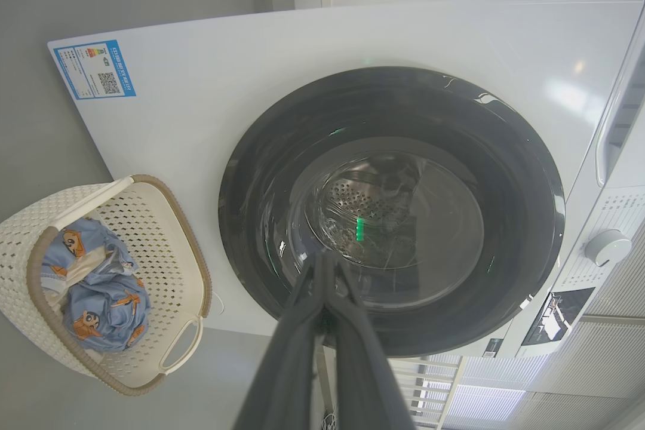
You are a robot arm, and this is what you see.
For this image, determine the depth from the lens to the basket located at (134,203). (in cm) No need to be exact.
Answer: Roughly 44 centimeters from the viewpoint.
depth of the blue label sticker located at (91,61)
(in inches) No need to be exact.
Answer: It's about 14 inches away.
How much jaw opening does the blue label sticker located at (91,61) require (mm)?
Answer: About 63 millimeters.
